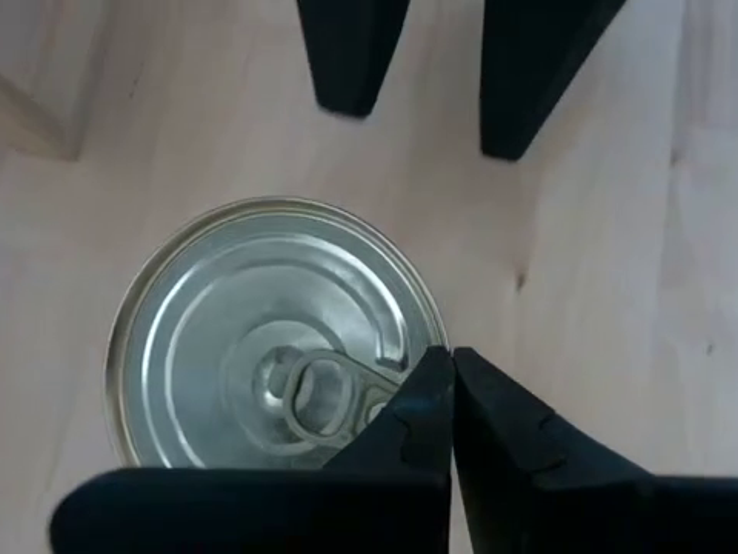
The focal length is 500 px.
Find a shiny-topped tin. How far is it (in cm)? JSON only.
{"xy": [277, 313], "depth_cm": 11.4}
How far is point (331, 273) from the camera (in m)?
0.11
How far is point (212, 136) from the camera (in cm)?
17.2
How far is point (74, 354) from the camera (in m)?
0.16
